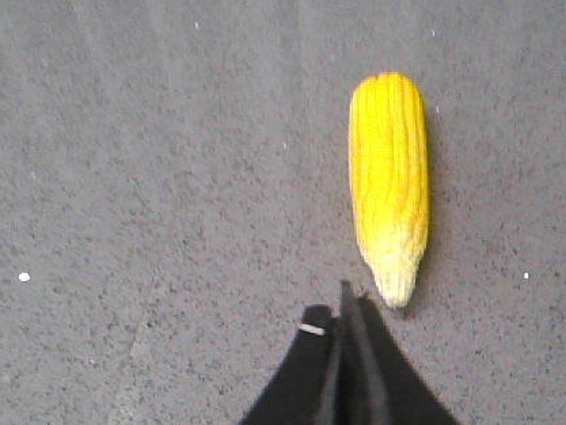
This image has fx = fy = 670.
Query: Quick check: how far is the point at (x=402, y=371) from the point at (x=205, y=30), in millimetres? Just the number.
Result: 549
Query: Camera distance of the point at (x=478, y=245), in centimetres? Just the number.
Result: 40.3
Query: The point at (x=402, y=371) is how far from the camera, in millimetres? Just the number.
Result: 89
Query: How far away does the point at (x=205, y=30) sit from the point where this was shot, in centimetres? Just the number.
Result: 59.9
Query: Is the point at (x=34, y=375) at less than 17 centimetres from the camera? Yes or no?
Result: No
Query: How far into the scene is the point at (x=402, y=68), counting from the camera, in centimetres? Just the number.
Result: 53.5
